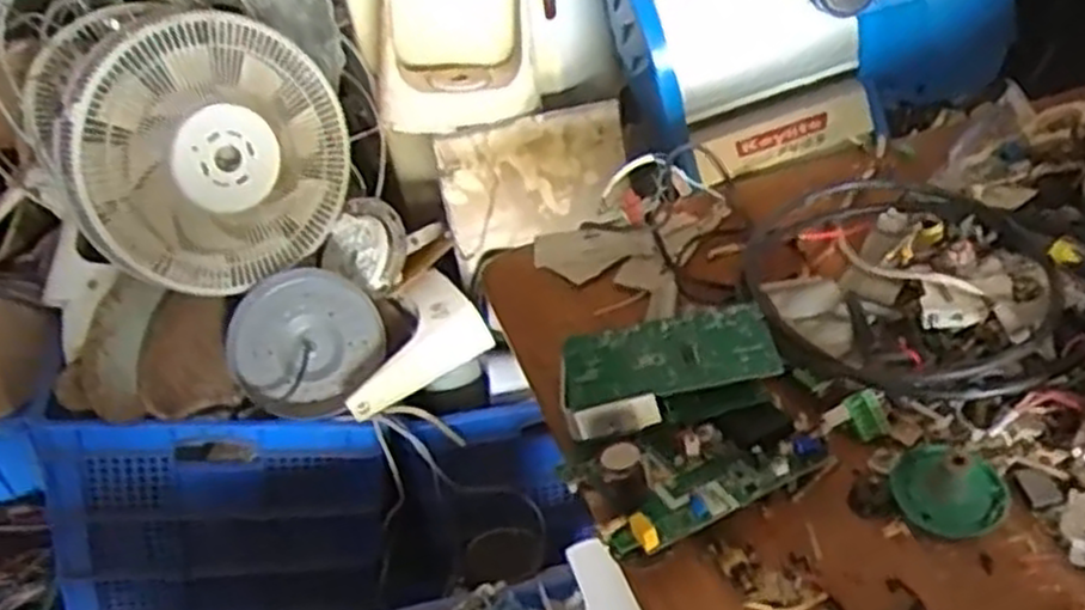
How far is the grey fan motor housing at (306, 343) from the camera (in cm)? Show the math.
Edges: (224, 343), (386, 343)
Actual size ≈ 21.1 cm
Apparent size = 386 - 224 = 162 px
Focal length ≈ 940 px
Distance = focal length · actual size / apparent size = 940 · 21.1 / 162 = 122.4 cm
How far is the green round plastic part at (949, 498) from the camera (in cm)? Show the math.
Edges: (891, 491), (1009, 491)
Actual size ≈ 7.4 cm
Apparent size = 1009 - 891 = 118 px
Distance = focal length · actual size / apparent size = 940 · 7.4 / 118 = 58.9 cm
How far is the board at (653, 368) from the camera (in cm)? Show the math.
Edges: (560, 394), (777, 347)
Actual size ≈ 15.9 cm
Apparent size = √((777 - 560)² + (394 - 347)²) = 222 px
Distance = focal length · actual size / apparent size = 940 · 15.9 / 222 = 67.3 cm
